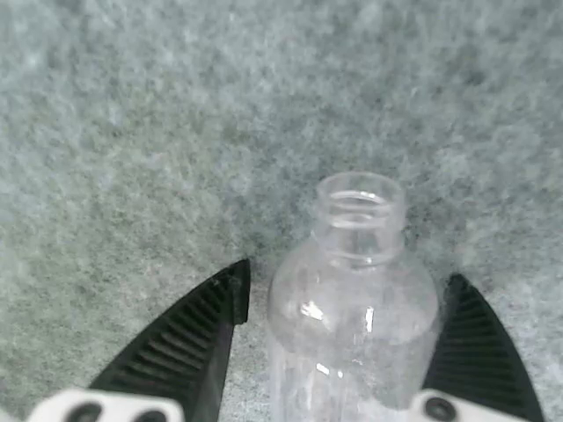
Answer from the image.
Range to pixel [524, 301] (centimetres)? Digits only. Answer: 11.5
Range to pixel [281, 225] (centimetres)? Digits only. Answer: 11.2
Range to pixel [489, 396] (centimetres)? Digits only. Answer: 7.7
